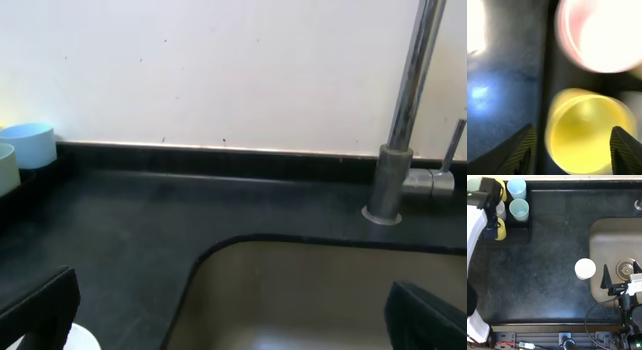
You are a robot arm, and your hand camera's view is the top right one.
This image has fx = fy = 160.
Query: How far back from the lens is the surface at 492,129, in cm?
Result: 20.4 cm
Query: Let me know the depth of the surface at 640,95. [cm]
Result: 18.5 cm
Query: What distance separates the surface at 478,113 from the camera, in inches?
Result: 7.8 in
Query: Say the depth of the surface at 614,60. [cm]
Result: 12.3 cm
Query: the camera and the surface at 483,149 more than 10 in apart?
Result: nope
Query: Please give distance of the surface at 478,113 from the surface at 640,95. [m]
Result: 0.200 m
